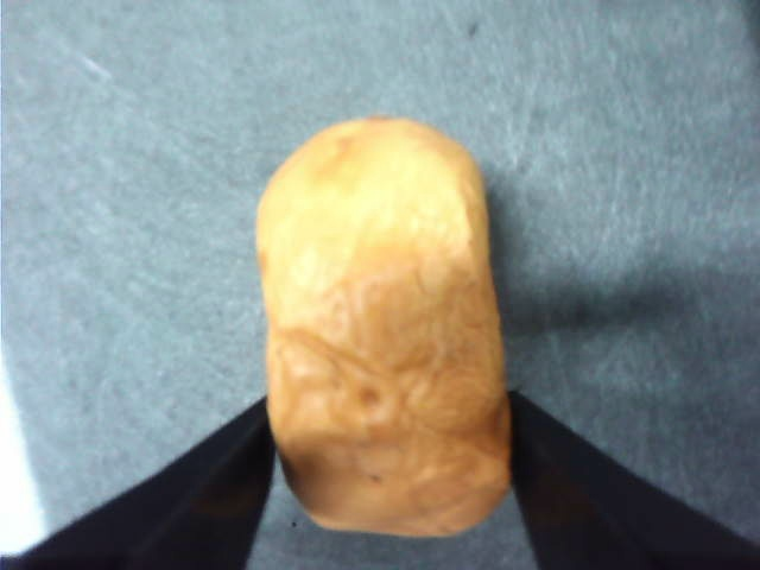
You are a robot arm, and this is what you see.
jaws-to-potato translation: left by 3 millimeters, up by 32 millimeters, back by 20 millimeters
